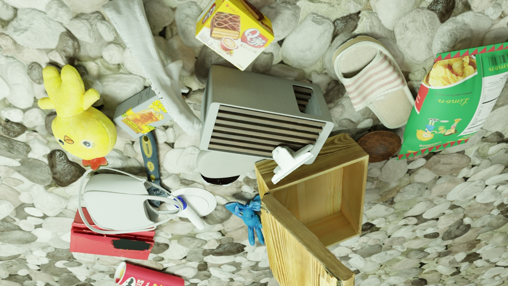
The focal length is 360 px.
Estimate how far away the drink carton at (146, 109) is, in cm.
71.3
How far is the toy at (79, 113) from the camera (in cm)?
69.2
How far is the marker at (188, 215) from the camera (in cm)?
96.7
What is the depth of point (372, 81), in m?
0.703
